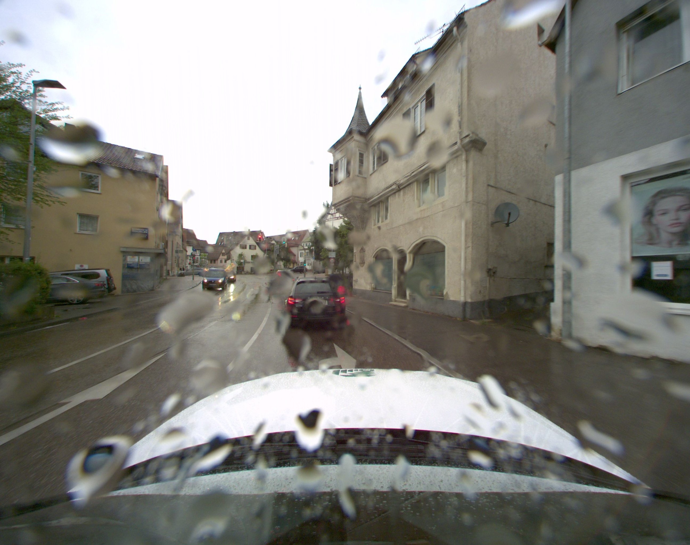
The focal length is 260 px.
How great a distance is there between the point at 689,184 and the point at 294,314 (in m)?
7.76

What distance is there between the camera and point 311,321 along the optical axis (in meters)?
6.73

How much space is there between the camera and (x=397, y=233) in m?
12.0

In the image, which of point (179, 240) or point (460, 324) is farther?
point (179, 240)

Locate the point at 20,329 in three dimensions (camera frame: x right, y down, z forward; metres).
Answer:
(-9.17, 1.61, 7.18)

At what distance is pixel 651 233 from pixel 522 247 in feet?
16.7

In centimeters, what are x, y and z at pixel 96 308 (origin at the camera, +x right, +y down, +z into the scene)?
(-1056, 155, 1077)

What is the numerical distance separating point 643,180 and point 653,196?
0.38m

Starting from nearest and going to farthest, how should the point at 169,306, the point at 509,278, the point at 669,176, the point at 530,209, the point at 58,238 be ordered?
the point at 669,176 → the point at 509,278 → the point at 530,209 → the point at 169,306 → the point at 58,238

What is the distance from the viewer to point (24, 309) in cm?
770

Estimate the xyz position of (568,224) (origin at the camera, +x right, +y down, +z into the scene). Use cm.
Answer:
(445, -93, 526)

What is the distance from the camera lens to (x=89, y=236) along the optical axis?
1737 centimetres

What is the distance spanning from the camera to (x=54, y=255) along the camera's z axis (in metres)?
16.5

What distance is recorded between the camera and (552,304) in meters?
5.73

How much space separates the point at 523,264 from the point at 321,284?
7638 millimetres

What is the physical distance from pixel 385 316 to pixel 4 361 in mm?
10994

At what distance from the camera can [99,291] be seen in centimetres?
1290

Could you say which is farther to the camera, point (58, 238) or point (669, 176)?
point (58, 238)

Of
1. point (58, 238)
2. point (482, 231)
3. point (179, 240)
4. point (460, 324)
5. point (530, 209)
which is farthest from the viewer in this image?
point (179, 240)

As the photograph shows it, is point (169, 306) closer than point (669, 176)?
No

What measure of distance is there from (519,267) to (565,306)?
4.65 metres

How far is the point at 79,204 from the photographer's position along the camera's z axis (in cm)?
1715

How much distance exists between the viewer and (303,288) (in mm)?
6745
